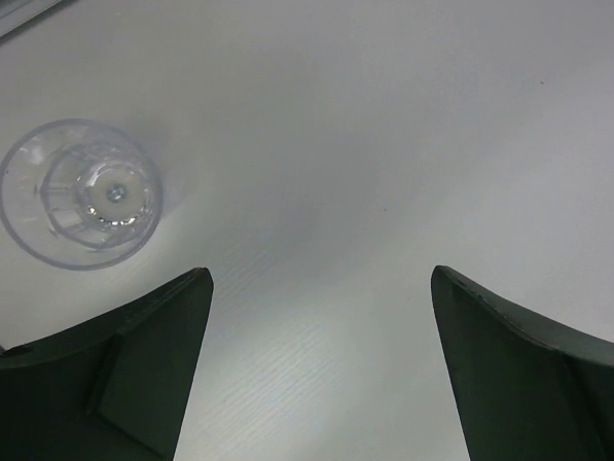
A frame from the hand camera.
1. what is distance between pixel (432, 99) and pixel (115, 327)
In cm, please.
~34.2cm
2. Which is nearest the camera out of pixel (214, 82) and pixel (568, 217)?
Pixel (214, 82)
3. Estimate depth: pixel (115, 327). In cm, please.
~9.2cm
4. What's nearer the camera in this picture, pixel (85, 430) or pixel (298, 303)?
Pixel (85, 430)
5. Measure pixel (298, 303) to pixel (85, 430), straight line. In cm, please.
~27.7cm
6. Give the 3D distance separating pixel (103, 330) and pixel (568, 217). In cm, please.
~44.9cm
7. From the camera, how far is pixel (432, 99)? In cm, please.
~36.1cm
